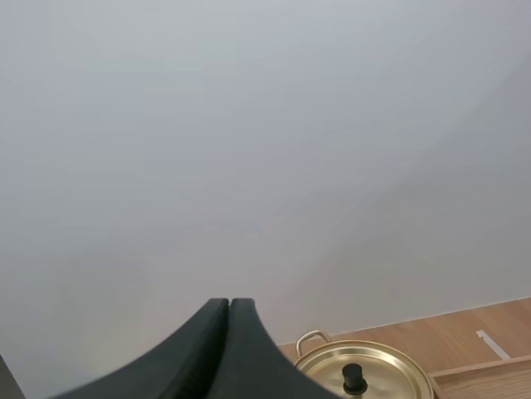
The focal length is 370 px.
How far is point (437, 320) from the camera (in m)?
0.62
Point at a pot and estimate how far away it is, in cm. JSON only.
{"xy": [386, 387], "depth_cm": 41.0}
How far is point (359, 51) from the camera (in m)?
0.48
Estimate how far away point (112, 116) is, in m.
0.49
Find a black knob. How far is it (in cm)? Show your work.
Location: (355, 385)
Endpoints: (353, 363), (356, 395)
Span in pixels = sqrt((356 - 353)^2 + (395 - 363)^2) = 32 px
Physical span ≈ 3.4 cm
Depth = focal length * physical span / span in pixels = 370 * 3.4 / 32 = 39.3 cm
